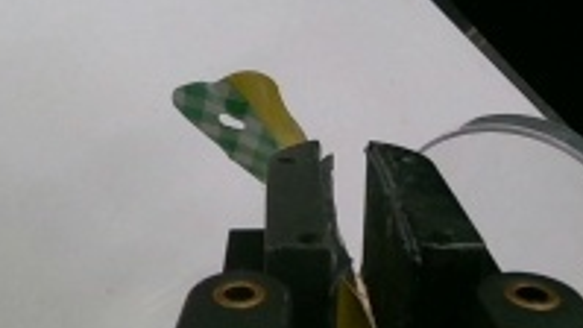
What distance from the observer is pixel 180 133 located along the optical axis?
1.142 feet

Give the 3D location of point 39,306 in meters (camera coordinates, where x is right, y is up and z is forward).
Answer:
(-0.111, -0.062, 0.275)

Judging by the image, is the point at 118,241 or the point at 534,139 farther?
the point at 118,241

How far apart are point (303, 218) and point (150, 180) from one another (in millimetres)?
252

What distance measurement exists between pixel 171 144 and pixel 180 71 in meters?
0.050

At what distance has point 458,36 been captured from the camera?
502 millimetres

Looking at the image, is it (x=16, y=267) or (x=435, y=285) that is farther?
(x=16, y=267)

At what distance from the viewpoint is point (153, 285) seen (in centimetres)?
30.2

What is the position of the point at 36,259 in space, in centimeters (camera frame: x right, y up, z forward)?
(-11.5, -4.3, 28.3)

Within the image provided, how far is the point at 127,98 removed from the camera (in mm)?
343

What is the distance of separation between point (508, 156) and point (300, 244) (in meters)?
0.143

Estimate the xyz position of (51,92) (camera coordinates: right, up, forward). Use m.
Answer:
(-0.123, 0.037, 0.325)

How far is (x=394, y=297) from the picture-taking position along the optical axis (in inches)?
3.43

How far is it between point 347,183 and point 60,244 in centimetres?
17.2

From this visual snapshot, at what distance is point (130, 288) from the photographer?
0.973 feet

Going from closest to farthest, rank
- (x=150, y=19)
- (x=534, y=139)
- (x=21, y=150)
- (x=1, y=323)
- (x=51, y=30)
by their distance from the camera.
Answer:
(x=534, y=139) < (x=1, y=323) < (x=21, y=150) < (x=51, y=30) < (x=150, y=19)

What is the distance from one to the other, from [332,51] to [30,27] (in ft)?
0.626

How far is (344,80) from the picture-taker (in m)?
0.425

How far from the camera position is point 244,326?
0.067 metres

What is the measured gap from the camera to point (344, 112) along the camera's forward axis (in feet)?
1.348

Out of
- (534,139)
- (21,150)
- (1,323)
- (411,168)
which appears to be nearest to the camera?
(411,168)

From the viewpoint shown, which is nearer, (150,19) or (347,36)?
(150,19)

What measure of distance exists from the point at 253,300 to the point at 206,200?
26.7 cm
